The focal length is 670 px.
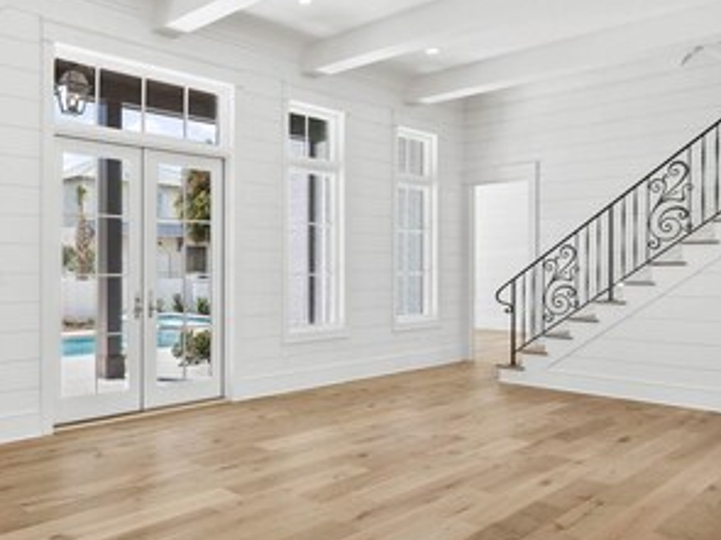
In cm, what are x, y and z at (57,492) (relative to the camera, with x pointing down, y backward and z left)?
(118, -328, 160)

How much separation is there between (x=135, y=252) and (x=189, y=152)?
1.00 meters

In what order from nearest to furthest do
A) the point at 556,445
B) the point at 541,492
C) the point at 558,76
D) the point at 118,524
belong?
the point at 118,524, the point at 541,492, the point at 556,445, the point at 558,76

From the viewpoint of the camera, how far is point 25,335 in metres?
4.23

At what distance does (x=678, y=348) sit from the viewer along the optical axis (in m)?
6.56

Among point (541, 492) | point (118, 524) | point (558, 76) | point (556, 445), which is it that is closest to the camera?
point (118, 524)

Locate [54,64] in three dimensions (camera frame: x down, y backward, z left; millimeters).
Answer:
(-1519, -4588, 2261)

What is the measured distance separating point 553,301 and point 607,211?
115cm

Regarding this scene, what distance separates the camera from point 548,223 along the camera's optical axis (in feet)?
27.6

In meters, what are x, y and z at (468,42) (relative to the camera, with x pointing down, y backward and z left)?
(-2.09, -6.45, -0.92)

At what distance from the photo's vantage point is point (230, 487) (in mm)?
3529

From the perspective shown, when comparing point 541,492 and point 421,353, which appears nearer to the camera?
point 541,492

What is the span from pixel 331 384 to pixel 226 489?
3.25m

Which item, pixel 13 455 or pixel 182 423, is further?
pixel 182 423

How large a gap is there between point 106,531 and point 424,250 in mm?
5990

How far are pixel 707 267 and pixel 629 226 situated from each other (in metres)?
1.44

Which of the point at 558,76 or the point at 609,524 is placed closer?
the point at 609,524

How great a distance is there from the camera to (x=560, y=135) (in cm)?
826

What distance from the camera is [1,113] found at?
4092 millimetres

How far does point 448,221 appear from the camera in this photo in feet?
28.1

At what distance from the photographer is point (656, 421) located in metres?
5.72

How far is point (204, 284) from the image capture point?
5.65 m

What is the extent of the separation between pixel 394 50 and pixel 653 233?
3553 millimetres
